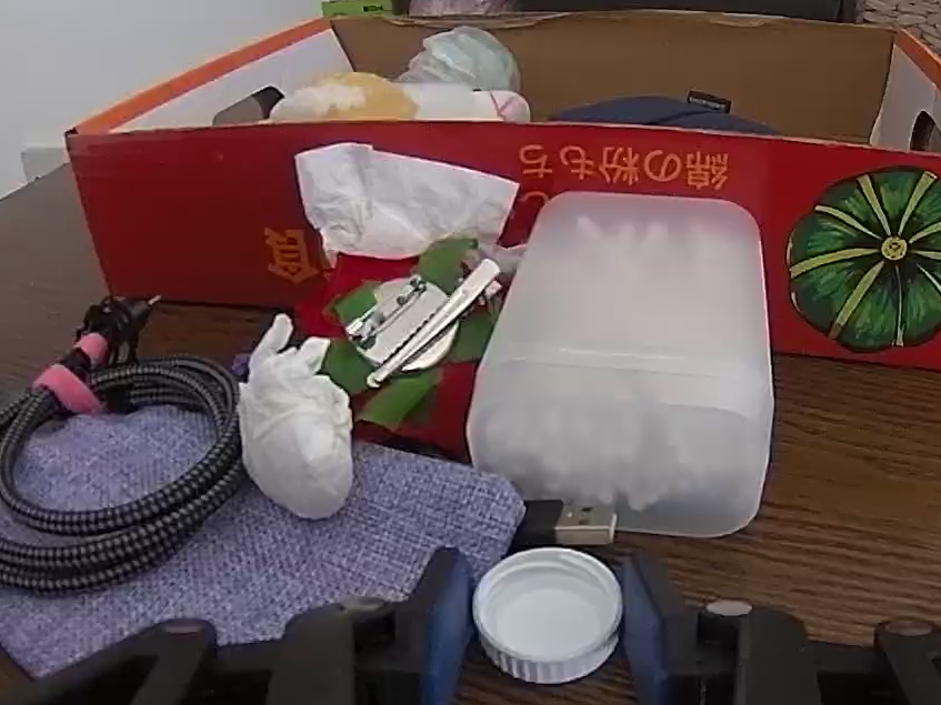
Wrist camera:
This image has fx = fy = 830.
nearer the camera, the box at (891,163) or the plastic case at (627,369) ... The plastic case.
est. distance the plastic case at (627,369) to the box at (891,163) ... 10 centimeters.
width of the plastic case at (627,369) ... 6 centimeters.
